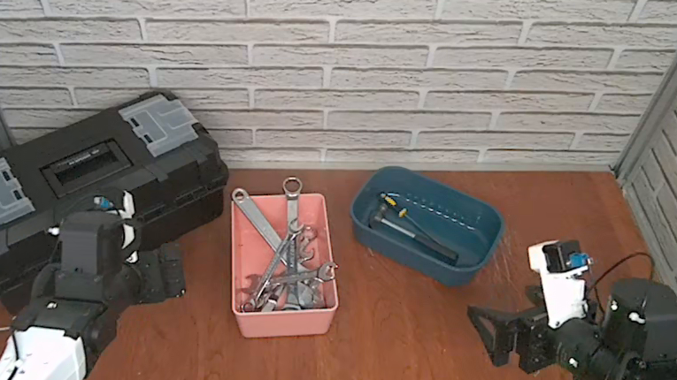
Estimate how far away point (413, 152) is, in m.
1.252
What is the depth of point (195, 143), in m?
1.019
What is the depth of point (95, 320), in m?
0.608
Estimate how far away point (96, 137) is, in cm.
102.7
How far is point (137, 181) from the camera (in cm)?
97.8
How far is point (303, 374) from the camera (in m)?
0.967
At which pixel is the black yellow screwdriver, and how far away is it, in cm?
(387, 196), 115.7 cm
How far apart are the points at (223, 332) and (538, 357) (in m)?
0.472
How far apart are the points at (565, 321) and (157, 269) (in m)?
0.470
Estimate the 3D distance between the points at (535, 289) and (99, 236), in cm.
53.0
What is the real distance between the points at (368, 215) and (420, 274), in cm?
14.9
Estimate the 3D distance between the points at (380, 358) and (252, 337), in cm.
20.0
